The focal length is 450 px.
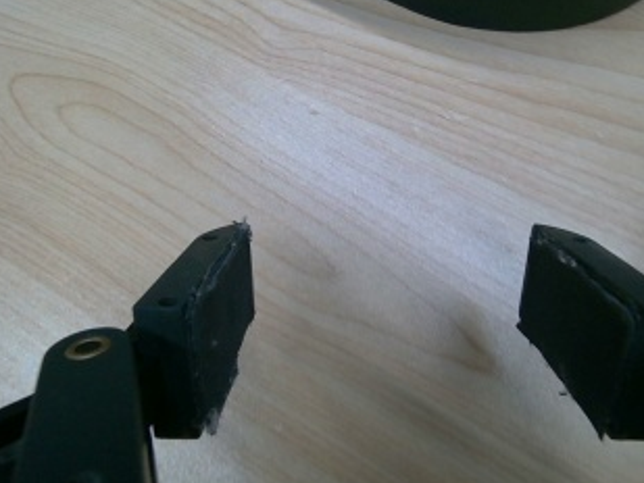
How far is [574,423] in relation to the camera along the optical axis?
4.21 inches

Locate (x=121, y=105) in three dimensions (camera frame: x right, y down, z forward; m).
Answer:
(-0.064, -0.044, 0.148)

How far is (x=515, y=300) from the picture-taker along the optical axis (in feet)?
0.388

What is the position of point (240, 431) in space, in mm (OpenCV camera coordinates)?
(-20, 47, 112)

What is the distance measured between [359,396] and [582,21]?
0.465 ft

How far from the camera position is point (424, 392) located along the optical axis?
4.41 inches

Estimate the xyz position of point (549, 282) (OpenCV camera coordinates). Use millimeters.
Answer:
(44, 8, 85)

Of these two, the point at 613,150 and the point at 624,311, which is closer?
the point at 624,311

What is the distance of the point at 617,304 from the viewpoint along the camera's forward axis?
0.067 m

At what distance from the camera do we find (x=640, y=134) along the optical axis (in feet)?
0.437

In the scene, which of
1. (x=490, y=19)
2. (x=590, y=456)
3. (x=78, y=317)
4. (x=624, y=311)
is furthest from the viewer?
(x=490, y=19)

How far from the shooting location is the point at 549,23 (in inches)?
5.72

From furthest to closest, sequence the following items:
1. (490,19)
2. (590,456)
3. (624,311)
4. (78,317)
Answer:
(490,19), (78,317), (590,456), (624,311)

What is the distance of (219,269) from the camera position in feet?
0.263

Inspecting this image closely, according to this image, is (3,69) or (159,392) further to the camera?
(3,69)

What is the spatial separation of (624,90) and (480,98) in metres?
0.047

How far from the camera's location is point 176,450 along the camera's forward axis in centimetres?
11.2

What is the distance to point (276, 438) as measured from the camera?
0.364 ft

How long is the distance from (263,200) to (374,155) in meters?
0.036

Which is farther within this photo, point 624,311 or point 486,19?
point 486,19

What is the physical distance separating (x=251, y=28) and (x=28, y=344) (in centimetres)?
11.8

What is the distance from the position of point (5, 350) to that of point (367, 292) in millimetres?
96

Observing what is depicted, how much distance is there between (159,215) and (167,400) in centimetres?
7.4
